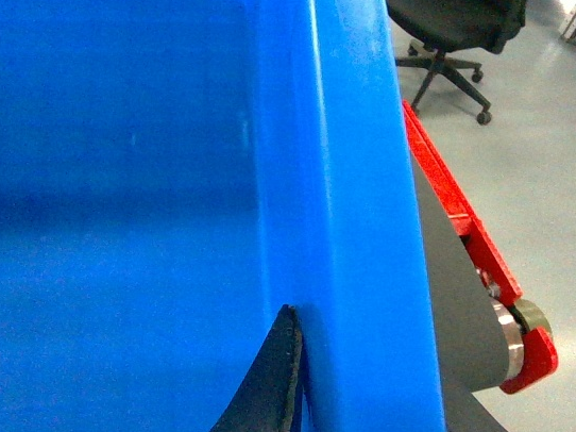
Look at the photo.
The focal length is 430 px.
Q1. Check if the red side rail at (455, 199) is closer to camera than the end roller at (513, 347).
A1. No

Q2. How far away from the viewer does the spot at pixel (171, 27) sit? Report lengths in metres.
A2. 0.236 m

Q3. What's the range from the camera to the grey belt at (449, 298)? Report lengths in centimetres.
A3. 40.7 cm

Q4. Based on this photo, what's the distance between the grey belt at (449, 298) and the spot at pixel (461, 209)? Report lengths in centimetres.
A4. 15.0 cm

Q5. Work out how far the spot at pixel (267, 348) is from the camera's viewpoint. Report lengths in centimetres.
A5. 7.5 cm

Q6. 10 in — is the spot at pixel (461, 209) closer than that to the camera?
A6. No

